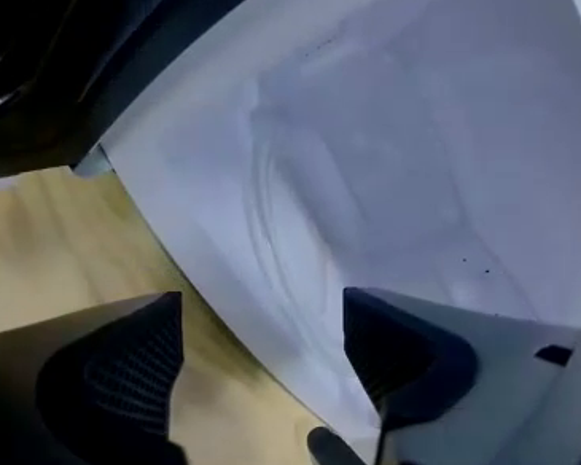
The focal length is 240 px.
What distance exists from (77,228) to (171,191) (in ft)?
0.17

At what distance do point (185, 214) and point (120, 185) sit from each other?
4.1 centimetres

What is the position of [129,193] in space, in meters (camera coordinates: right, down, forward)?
(-0.086, -0.018, 0.112)

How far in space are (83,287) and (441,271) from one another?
12.76 inches

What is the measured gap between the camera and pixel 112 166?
103 millimetres

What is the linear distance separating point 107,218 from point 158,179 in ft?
0.12

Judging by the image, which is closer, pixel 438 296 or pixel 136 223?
pixel 136 223

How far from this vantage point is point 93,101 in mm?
58

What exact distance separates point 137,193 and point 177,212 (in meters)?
0.02

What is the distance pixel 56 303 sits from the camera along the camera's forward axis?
7.9 cm

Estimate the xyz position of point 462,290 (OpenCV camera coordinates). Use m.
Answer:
(0.193, 0.073, 0.251)

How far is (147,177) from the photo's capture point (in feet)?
0.36

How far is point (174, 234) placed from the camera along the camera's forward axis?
5.00 inches

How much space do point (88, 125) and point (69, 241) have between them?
5.7 centimetres

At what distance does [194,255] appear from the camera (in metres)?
0.13

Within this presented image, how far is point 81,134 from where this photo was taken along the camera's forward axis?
0.230 ft

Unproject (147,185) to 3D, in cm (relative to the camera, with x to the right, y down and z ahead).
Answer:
(-7.5, -2.2, 11.2)

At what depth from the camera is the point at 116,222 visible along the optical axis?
111 millimetres

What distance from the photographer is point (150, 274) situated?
125mm

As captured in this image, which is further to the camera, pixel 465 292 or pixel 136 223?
pixel 465 292
